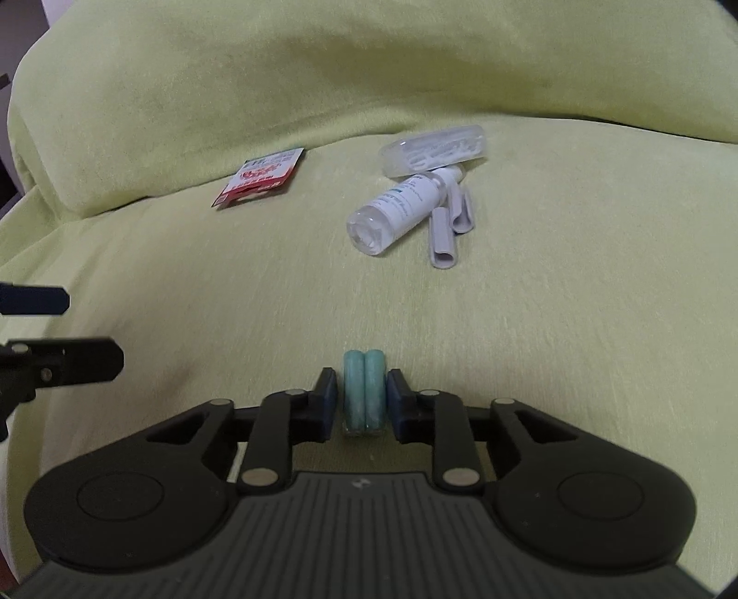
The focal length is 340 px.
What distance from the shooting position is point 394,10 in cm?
24.4

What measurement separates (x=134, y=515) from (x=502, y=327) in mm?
155

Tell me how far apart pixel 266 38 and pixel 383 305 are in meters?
0.30

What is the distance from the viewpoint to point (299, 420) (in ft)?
0.29

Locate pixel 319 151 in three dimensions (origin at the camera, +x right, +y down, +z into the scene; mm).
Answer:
(-56, -161, 343)

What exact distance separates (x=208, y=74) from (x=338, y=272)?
0.29 meters

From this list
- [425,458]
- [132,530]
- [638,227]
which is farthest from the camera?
[638,227]

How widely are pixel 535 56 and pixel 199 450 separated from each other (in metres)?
0.39

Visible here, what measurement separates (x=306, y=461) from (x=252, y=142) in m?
0.34

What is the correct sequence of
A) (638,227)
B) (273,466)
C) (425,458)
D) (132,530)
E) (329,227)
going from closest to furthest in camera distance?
(132,530) < (273,466) < (425,458) < (638,227) < (329,227)

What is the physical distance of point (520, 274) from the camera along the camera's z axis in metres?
0.17

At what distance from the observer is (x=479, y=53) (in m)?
0.26

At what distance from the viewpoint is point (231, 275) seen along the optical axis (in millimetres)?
250

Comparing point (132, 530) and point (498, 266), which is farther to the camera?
point (498, 266)

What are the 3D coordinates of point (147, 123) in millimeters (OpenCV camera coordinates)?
(-281, -225, 325)

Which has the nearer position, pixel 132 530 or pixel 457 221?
pixel 132 530

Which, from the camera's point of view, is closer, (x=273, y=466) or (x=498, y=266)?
(x=273, y=466)

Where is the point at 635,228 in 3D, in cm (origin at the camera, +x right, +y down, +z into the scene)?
(16.6, -4.7, 16.8)

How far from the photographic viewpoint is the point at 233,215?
314 millimetres

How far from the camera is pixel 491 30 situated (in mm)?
243

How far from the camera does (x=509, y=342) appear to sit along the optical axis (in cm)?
14.9

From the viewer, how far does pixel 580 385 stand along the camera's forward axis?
12.3 cm

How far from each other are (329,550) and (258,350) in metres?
0.16
